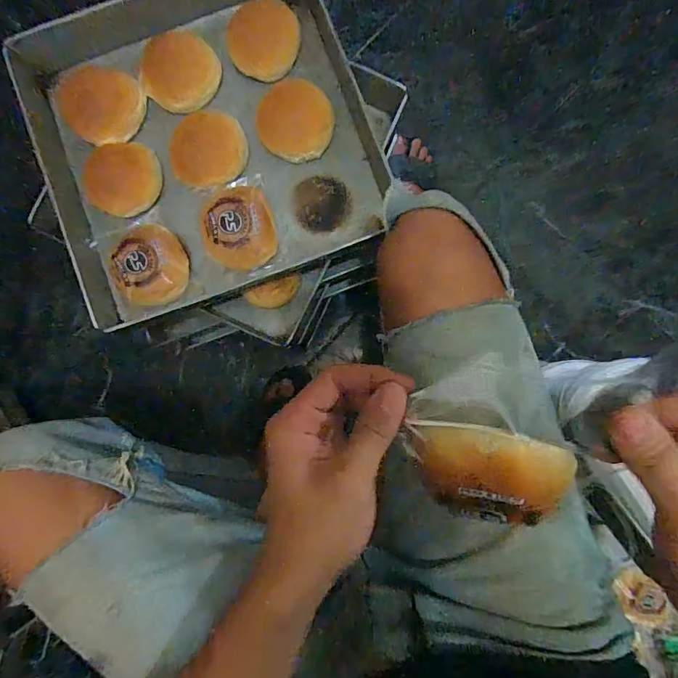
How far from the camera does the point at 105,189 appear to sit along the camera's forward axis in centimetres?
55.7

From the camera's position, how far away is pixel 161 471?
46.9 cm

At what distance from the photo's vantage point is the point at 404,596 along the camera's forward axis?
0.365m

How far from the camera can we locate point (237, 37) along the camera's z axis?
57.9 cm

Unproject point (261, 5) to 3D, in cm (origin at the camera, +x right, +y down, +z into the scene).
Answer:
(-10.4, -44.9, 57.0)

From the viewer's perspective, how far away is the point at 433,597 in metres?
0.360

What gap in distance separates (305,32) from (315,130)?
15.4cm

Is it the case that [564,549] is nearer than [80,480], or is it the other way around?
[564,549]

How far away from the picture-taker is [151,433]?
59.7 cm

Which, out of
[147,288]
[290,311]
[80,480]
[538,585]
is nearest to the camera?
[538,585]

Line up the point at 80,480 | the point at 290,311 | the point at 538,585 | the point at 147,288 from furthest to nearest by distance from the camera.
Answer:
the point at 290,311 → the point at 147,288 → the point at 80,480 → the point at 538,585

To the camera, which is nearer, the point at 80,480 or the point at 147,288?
the point at 80,480

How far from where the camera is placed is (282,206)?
1.897 ft

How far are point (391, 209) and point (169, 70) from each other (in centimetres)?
40.7

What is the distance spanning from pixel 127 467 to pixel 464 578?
1.116ft

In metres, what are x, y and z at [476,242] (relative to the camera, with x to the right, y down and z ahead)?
(0.129, -0.091, 0.399)

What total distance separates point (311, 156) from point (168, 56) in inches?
9.42

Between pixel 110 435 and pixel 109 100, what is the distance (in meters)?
0.442

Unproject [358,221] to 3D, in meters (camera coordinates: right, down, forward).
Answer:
(0.028, -0.164, 0.592)

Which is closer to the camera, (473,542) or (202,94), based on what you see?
(473,542)

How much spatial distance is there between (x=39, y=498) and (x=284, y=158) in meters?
0.472

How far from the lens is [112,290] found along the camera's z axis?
561mm

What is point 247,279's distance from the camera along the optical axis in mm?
569
